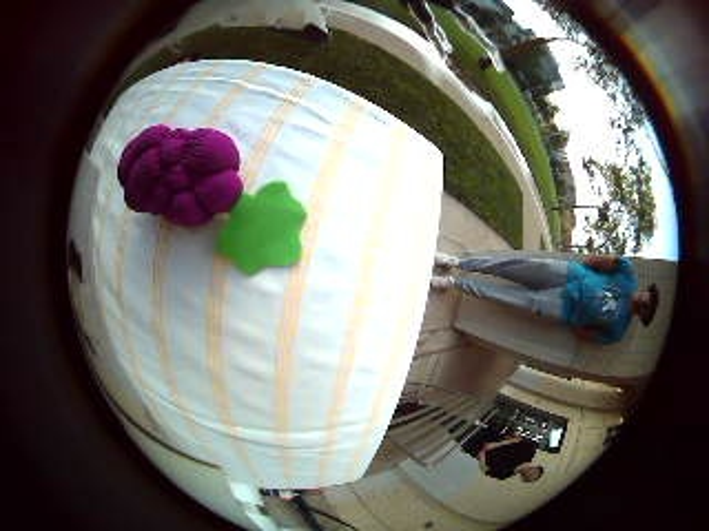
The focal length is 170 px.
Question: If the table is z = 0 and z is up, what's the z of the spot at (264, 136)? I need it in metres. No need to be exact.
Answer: 0.00 m.

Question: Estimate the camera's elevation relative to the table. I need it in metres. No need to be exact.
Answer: 0.14 m.

